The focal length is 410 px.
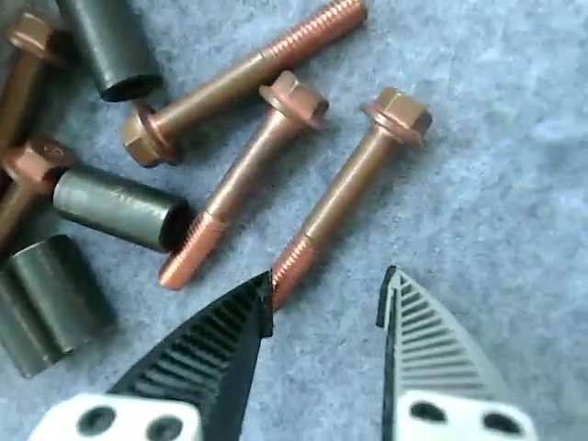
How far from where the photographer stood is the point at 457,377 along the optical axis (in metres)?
0.08

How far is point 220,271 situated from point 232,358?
42 millimetres

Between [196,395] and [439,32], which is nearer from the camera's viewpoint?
[196,395]

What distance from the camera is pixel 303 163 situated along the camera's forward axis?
12.1cm

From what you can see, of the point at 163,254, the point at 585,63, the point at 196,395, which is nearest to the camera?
the point at 196,395

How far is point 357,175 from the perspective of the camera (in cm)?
11.1

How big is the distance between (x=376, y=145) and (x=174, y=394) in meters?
0.07

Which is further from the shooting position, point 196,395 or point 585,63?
point 585,63

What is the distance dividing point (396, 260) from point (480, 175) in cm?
3.3

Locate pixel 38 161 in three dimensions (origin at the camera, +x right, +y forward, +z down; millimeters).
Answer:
(-72, 117, -16)

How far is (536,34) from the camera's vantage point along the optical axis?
10.7 centimetres

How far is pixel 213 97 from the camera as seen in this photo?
0.11m

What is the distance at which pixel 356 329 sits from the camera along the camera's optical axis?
0.418 feet

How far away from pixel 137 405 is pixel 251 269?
60mm

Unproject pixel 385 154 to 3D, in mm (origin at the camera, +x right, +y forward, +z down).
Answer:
(24, 109, -17)

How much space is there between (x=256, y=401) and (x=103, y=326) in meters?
0.05

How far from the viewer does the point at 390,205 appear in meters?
0.12

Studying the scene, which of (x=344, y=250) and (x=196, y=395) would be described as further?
(x=344, y=250)

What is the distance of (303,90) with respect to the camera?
0.11 m

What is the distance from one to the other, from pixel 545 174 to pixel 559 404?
0.07 metres

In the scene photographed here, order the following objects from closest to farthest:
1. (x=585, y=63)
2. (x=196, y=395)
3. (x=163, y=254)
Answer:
1. (x=196, y=395)
2. (x=585, y=63)
3. (x=163, y=254)

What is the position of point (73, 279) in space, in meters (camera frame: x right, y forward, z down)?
(-0.067, 0.126, 0.018)

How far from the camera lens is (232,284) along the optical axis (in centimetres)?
13.0
